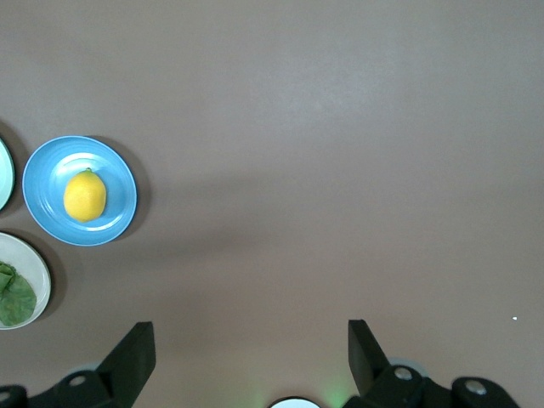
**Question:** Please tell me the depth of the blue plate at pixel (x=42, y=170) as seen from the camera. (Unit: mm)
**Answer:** Somewhere near 576 millimetres.

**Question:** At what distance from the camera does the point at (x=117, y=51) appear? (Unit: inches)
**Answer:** Somewhere near 21.5 inches.

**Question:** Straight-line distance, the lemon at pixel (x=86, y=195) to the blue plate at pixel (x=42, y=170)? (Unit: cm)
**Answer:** About 11.5 centimetres, straight-line.

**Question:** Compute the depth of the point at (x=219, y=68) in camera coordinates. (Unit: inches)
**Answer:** 21.8 inches from the camera.

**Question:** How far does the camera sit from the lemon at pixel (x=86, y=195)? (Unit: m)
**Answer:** Around 0.539 metres.

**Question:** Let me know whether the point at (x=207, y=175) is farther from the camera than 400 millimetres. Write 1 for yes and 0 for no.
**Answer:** 1

